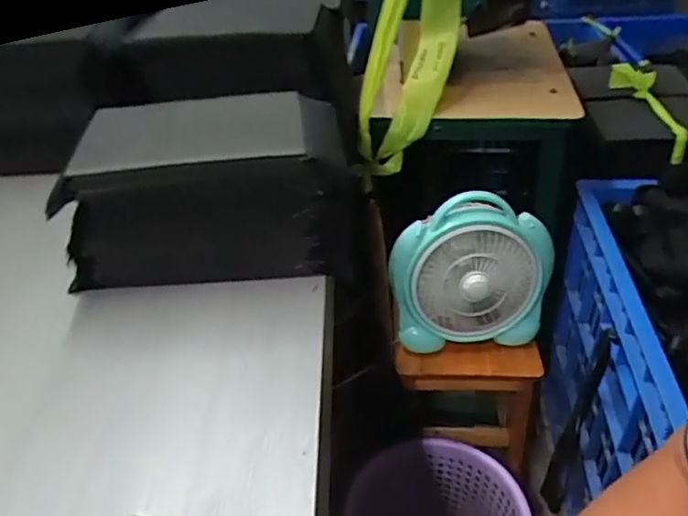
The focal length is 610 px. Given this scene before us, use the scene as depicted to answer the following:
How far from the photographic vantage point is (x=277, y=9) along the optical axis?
90.7cm

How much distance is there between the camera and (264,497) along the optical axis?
0.436 m

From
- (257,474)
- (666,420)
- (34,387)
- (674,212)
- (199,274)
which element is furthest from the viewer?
(674,212)

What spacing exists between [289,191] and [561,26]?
6.156ft

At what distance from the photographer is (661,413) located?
0.716m

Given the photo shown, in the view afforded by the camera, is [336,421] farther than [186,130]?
Yes

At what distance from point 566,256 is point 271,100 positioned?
0.643m

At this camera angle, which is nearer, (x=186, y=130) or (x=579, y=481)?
(x=186, y=130)

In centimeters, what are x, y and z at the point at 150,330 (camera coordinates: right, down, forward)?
(-17.9, 6.7, 56.0)

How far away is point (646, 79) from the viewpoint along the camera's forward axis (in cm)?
116.1

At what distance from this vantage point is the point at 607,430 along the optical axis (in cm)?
88.8

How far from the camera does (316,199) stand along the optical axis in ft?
1.910

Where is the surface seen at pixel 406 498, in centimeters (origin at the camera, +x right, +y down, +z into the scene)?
(8.8, 33.6, 84.7)

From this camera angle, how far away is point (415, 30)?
3.058 ft

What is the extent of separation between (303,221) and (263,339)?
120 millimetres

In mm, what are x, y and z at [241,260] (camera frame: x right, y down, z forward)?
(-104, 2, 618)

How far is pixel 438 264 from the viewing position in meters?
0.888

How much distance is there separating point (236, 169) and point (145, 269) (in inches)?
6.27

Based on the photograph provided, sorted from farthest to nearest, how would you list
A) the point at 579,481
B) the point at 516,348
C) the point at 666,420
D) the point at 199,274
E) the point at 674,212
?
the point at 579,481 > the point at 516,348 > the point at 674,212 > the point at 666,420 > the point at 199,274

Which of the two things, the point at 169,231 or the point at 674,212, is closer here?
the point at 169,231

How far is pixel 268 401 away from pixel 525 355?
1.803 ft

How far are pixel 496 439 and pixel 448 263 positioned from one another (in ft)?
1.119

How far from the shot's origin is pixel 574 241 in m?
1.049
